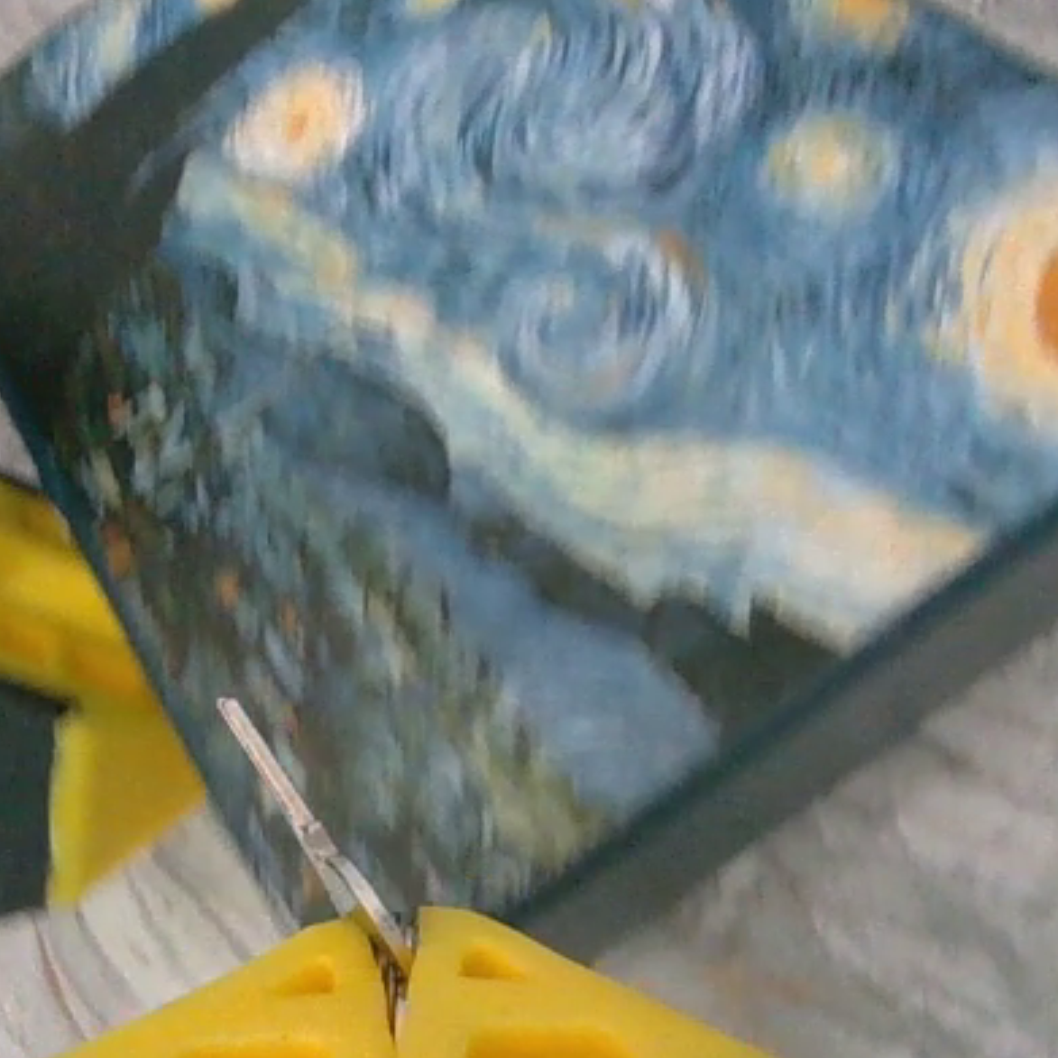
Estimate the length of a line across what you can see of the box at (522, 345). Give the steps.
Physical size ≈ 12.8 cm
Edges: (125, 627), (973, 26)
Size in pixels = √((973 − 125)² + (627 − 26)²) = 1039 px
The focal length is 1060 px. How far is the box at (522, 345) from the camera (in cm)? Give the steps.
Depth = focal length × physical size / size in pixels = 1060 × 12.8 / 1039 = 13.1 cm
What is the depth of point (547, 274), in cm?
13.4
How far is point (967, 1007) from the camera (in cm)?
16.1
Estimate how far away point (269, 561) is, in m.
0.135
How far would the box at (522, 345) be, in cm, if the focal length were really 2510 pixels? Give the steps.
Depth = focal length × physical size / size in pixels = 2510 × 12.8 / 1039 = 30.9 cm
